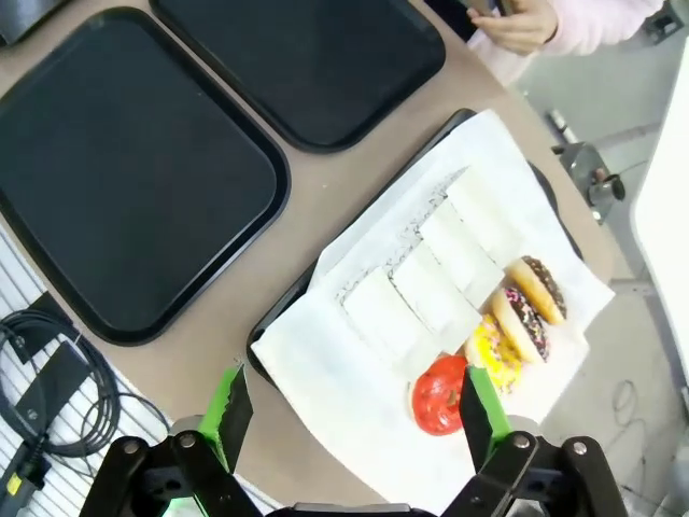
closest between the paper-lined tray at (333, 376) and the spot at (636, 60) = The paper-lined tray at (333, 376)
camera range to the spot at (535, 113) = 155 cm
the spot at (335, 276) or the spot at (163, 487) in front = The spot at (163, 487)
